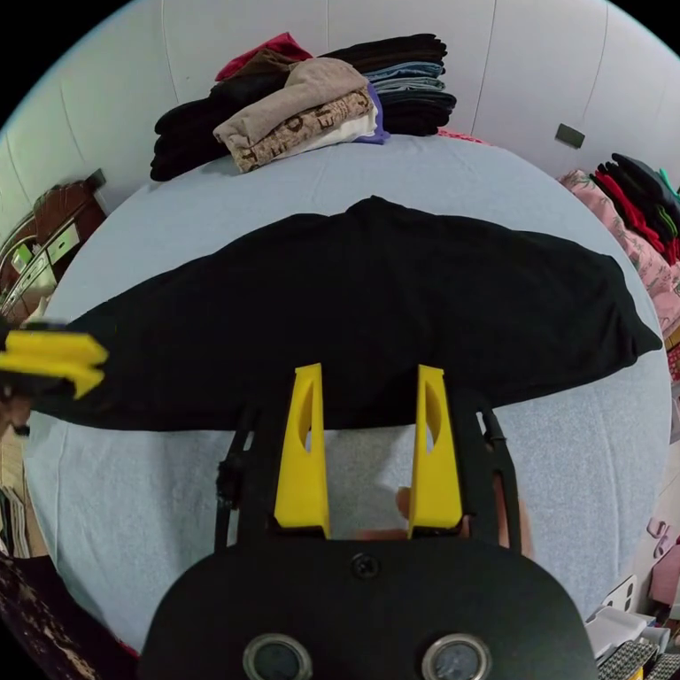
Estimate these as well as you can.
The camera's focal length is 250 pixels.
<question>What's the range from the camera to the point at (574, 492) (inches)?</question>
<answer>roughly 4.6 in</answer>
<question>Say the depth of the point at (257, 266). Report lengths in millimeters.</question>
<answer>roughly 251 mm</answer>
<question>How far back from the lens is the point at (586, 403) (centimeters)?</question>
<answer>roughly 15.5 cm</answer>
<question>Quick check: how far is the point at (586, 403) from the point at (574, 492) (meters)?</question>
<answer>roughly 0.090 m</answer>
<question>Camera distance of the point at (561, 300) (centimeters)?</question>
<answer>roughly 19.7 cm</answer>
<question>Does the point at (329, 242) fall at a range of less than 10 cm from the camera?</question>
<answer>no</answer>
